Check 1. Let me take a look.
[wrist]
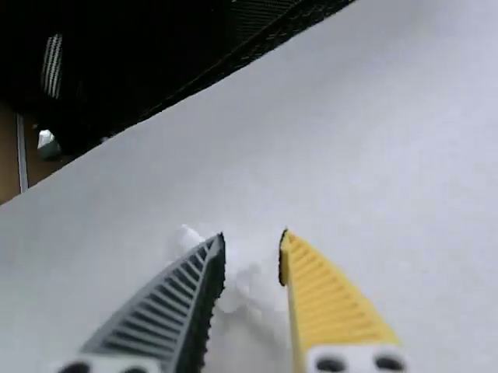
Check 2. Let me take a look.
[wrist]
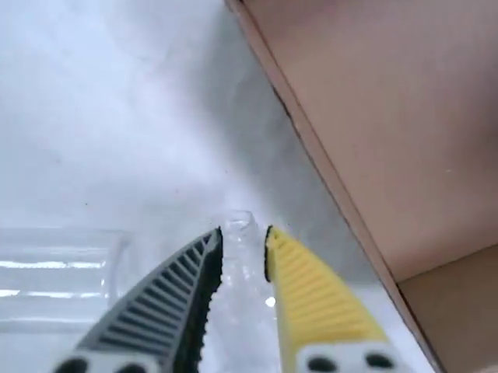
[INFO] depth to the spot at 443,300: 150 millimeters
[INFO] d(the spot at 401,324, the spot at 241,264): 90 millimeters
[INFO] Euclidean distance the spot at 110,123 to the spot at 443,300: 157 millimeters
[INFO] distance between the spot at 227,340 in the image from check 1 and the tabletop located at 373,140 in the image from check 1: 109 millimeters
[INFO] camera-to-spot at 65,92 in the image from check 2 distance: 137 millimeters
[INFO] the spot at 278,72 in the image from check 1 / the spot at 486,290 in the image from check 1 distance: 147 millimeters
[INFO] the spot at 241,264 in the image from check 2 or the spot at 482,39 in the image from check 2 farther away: the spot at 241,264 in the image from check 2
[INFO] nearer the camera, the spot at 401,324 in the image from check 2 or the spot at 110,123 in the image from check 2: the spot at 110,123 in the image from check 2
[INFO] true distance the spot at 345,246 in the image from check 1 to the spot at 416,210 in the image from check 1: 32 millimeters
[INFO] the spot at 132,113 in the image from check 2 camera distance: 140 millimeters
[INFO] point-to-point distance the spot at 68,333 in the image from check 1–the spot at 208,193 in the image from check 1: 86 millimeters
